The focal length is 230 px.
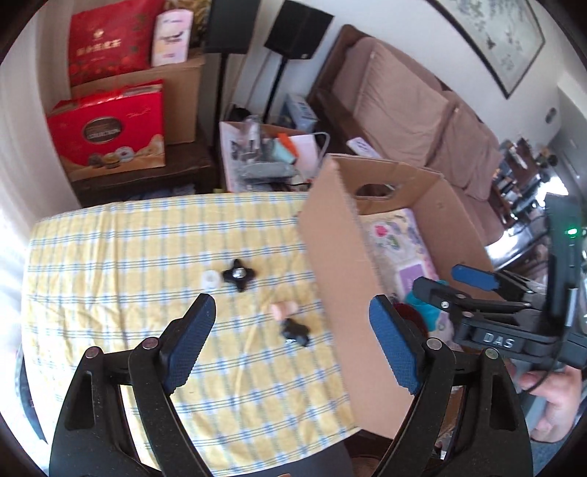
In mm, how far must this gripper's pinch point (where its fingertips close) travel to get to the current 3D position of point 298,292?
180

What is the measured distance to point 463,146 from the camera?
1028 mm

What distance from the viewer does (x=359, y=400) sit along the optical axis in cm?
21.6

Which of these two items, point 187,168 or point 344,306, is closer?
point 344,306

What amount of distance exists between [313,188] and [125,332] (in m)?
0.308

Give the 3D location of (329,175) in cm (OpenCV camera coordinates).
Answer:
(4.4, -7.1, 25.6)

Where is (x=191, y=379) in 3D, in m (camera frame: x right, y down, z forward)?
(-0.114, 0.162, 0.203)

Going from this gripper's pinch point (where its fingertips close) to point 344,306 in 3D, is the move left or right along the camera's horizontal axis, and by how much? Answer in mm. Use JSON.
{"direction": "right", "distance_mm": 61}

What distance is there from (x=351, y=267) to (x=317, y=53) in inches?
38.45

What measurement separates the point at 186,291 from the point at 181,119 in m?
0.520

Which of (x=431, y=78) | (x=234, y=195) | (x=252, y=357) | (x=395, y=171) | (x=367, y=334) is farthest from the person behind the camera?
(x=431, y=78)

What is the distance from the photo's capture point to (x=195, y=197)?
32.5 centimetres

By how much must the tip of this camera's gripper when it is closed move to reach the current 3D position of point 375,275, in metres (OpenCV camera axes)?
(0.073, -0.001, 0.056)

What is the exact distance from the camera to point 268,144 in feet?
2.101

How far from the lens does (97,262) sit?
8.74 inches

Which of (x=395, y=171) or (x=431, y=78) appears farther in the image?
(x=431, y=78)

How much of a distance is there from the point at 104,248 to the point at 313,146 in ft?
2.314

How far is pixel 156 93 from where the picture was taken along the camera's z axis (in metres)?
0.353

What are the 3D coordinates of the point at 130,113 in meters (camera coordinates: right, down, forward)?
(-0.367, -0.279, 0.361)

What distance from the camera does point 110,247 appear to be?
24.0cm

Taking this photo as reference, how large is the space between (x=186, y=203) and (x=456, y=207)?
44.6cm

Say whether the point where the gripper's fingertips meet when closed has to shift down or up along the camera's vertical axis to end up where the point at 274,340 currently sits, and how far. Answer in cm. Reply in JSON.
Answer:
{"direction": "down", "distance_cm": 9.4}

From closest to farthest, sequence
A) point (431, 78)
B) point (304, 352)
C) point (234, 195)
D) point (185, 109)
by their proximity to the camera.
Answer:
1. point (304, 352)
2. point (234, 195)
3. point (185, 109)
4. point (431, 78)

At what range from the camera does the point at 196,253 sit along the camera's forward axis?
0.933 feet

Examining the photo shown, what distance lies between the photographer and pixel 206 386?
204 millimetres

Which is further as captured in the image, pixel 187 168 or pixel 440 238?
pixel 187 168

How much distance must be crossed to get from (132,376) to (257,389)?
21.8cm
